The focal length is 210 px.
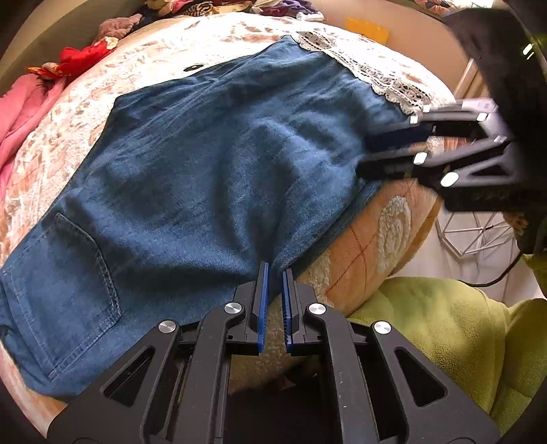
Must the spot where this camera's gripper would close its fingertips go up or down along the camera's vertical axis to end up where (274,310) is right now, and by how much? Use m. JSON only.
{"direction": "down", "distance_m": 0.023}

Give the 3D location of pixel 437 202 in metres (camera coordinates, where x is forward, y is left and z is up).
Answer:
(0.235, -0.237, 0.023)

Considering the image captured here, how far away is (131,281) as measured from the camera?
0.359ft

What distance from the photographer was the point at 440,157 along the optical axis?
0.086 meters

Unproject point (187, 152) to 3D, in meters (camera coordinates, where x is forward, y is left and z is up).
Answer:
(0.146, 0.065, 0.051)

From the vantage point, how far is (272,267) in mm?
120

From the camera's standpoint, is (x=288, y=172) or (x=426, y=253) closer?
(x=288, y=172)

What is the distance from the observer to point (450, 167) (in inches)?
3.19

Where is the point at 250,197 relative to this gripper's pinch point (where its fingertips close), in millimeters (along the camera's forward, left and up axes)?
(6, 15, 48)

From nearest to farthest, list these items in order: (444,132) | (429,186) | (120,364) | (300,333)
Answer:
(120,364), (300,333), (429,186), (444,132)

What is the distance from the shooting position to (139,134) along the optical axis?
15.0 centimetres

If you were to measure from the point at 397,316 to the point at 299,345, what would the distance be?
0.705 feet

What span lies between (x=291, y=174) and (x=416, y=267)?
667 mm

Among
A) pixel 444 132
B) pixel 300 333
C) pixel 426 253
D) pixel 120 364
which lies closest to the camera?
pixel 120 364

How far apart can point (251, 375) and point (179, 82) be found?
0.936 ft

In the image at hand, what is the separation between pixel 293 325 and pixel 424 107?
0.806 feet

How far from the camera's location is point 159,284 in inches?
4.39

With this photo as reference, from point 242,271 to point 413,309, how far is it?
0.236 metres

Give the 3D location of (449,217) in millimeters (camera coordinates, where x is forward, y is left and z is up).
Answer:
(629, -711, 3)

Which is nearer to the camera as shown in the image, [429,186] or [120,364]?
[120,364]

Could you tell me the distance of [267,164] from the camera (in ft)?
0.477

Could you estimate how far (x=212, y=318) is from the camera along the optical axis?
0.069m

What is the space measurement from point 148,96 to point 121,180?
3.90 inches

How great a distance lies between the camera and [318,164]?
5.65 inches

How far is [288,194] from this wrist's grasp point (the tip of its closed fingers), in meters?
0.051

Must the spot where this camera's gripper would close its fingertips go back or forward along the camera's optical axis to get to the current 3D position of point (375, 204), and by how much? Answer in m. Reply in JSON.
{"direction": "forward", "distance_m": 0.023}
